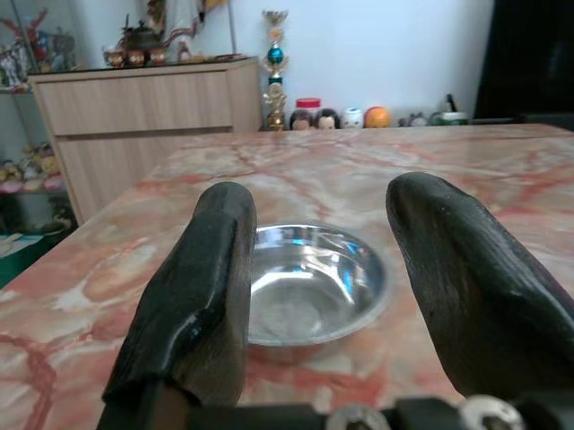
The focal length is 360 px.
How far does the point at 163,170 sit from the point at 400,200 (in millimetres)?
646

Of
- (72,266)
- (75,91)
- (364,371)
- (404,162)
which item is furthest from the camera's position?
(75,91)

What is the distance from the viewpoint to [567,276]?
32.1cm

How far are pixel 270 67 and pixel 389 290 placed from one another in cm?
140.5

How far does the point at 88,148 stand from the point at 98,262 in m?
0.85

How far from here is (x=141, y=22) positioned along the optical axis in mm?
1111

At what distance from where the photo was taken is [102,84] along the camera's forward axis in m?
1.00

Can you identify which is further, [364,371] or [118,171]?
[118,171]

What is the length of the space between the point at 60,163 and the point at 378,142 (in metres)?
0.96

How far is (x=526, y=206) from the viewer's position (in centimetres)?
45.8

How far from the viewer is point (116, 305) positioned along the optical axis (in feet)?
1.04

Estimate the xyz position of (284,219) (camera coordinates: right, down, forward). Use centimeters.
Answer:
(-0.1, 1.2, 45.5)

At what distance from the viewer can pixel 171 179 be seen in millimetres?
630

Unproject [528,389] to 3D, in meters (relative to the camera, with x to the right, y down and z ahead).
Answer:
(0.045, 0.033, 0.066)

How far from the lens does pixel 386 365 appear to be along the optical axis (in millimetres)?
242

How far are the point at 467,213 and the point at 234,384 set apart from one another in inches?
2.29

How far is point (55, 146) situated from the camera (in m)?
1.10

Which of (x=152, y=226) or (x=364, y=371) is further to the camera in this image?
(x=152, y=226)

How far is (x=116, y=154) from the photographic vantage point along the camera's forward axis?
110.4 centimetres

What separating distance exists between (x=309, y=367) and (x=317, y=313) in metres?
0.04

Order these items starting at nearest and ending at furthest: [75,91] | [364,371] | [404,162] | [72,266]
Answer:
[364,371] → [72,266] → [404,162] → [75,91]

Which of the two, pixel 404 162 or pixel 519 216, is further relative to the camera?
pixel 404 162

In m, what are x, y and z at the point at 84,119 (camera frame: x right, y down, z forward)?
(-0.585, -0.266, 1.053)
